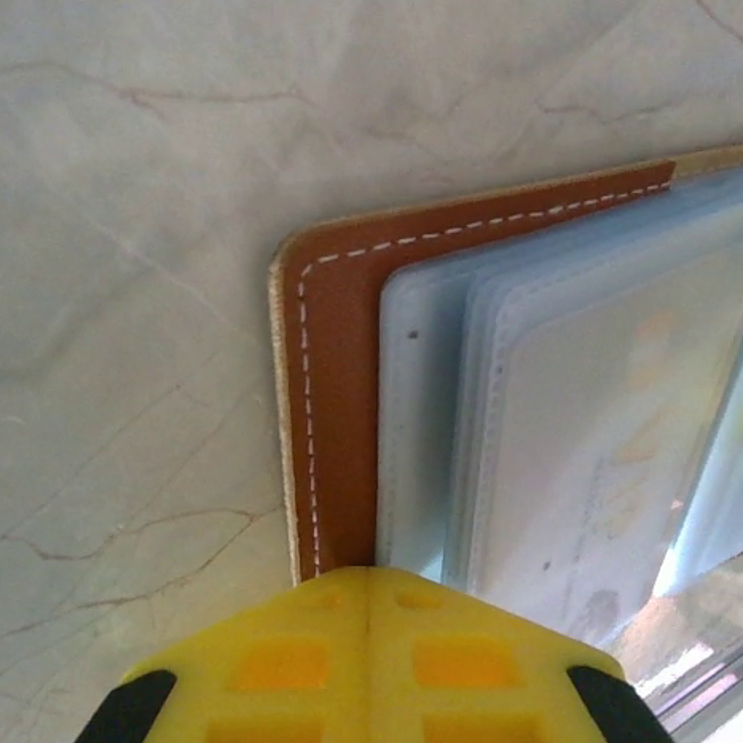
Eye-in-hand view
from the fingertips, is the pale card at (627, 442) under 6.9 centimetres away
yes

